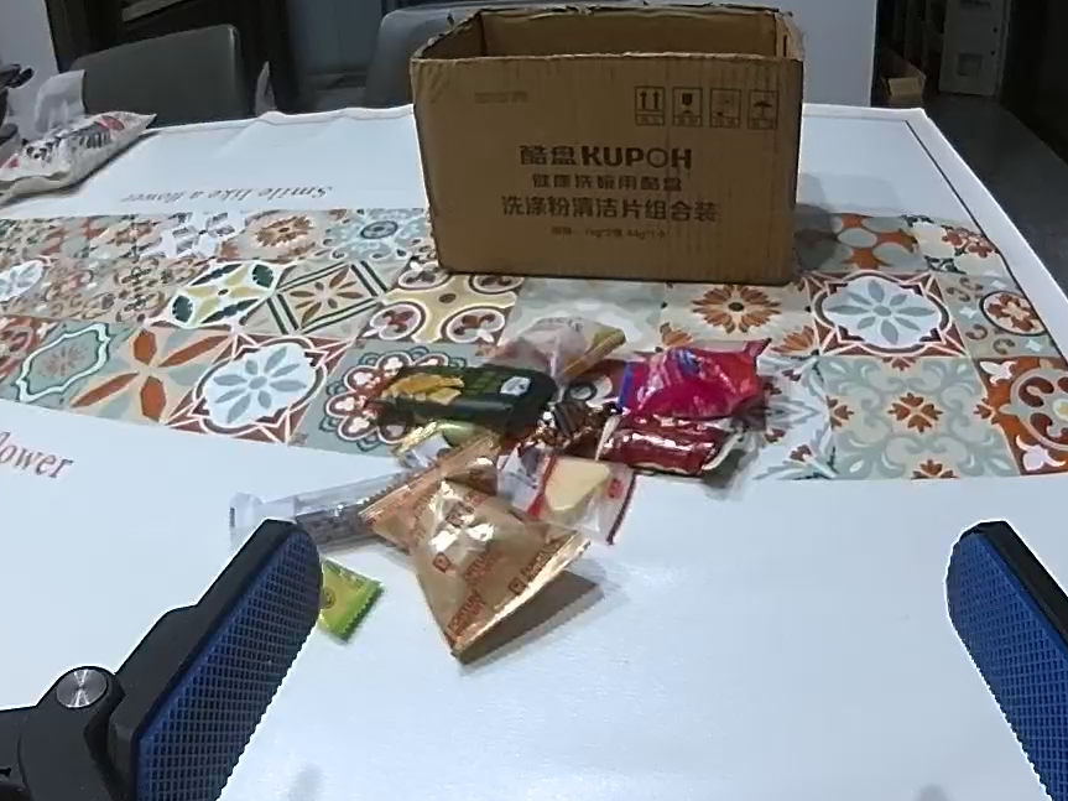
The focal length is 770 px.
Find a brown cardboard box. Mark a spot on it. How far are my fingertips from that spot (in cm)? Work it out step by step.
Where the fingertips would meet: at (642, 508), depth ≈ 12.9 cm
Brown cardboard box: at (626, 140), depth ≈ 43.6 cm
Ahead = object depth - fingertip depth = 43.6 - 12.9 = 30.7 cm
Right of the fingertips ≈ -0.6 cm
Down from the fingertips ≈ -12.8 cm
Straight-line distance = √(ahead² + right² + down²) = √(30.7² + (-0.6)² + (-12.8)²) = 33.3 cm
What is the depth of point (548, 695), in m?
0.247
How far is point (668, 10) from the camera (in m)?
0.530
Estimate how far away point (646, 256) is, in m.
0.480
